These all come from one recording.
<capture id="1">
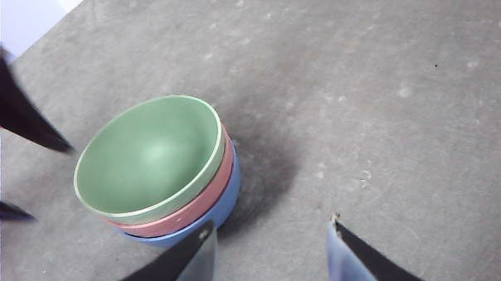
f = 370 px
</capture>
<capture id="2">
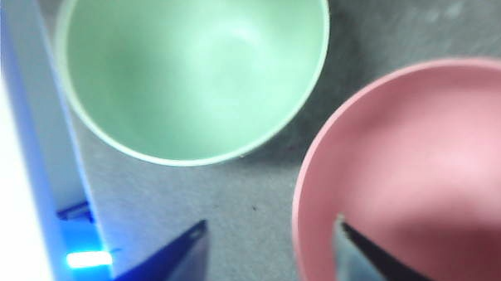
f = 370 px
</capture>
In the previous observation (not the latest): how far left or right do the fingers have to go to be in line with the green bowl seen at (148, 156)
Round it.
left: 14 cm
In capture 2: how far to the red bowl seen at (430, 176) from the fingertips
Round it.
roughly 14 cm
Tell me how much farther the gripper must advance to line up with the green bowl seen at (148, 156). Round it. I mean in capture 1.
roughly 30 cm
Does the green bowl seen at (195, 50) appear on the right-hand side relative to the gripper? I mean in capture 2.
no
